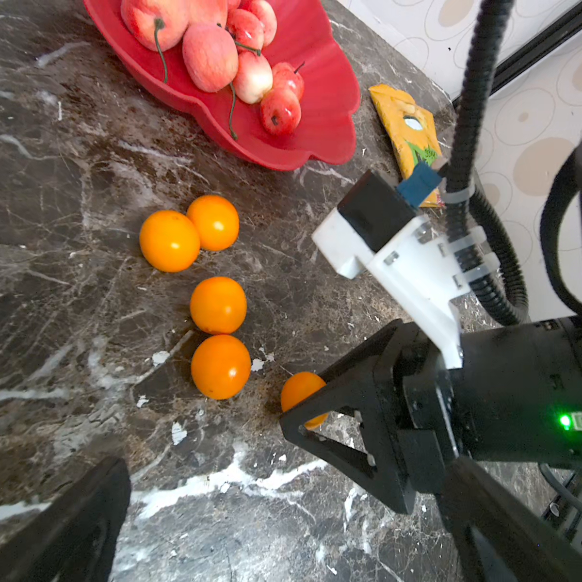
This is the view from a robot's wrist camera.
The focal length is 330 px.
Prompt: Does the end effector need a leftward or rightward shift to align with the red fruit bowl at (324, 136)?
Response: It's right for the red fruit bowl at (324, 136).

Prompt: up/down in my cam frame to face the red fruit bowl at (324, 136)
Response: Head up to aim at the red fruit bowl at (324, 136).

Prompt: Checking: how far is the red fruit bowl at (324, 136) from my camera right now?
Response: About 11.4 in from the camera.

